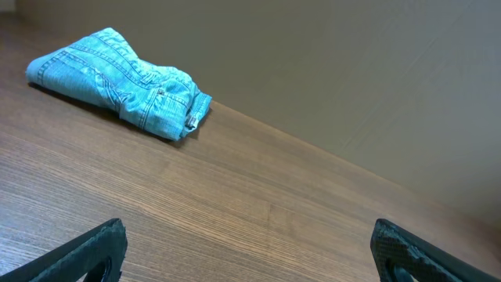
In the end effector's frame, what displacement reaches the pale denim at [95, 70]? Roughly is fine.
left 0.23 m / up 0.00 m / forward 0.31 m
